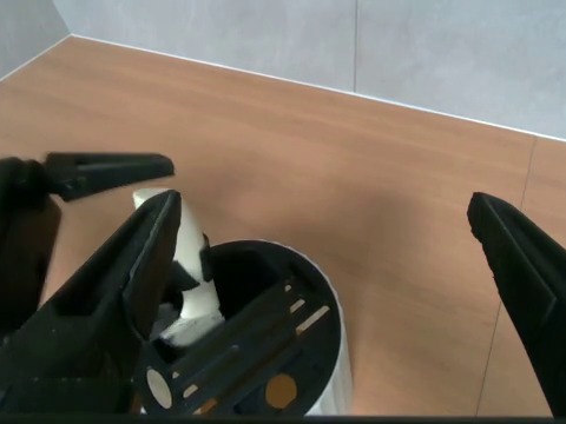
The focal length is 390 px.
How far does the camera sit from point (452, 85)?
24.47 inches

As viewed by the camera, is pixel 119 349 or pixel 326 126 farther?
pixel 326 126

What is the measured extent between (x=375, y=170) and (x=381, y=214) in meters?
0.088

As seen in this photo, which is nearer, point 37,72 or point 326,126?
point 326,126

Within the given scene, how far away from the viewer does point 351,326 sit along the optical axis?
0.449m

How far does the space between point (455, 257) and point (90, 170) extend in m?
0.426

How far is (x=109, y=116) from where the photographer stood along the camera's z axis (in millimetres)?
790

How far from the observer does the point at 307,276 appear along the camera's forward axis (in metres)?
0.272

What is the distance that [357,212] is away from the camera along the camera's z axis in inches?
21.60

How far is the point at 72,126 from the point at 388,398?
2.462 ft

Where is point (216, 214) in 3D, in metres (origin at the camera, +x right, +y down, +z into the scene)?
(-0.099, 0.004, 0.583)

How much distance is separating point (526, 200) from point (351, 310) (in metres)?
0.295

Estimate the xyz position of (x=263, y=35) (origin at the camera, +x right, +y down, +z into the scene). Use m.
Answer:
(-0.036, -0.336, 0.734)

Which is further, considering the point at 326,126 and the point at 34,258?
the point at 326,126

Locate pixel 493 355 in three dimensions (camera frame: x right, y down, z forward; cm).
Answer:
(22.8, 15.5, 40.8)

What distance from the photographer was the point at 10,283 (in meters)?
0.201

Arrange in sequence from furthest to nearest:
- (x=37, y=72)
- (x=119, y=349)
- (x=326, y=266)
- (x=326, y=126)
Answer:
(x=37, y=72), (x=326, y=126), (x=326, y=266), (x=119, y=349)

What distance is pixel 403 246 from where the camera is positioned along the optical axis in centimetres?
50.5

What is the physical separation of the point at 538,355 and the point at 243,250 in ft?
0.743

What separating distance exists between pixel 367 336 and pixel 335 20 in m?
0.503

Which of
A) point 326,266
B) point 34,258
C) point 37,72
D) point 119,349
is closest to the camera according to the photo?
point 119,349

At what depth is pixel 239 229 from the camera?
561 mm

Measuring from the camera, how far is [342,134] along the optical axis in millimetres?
656
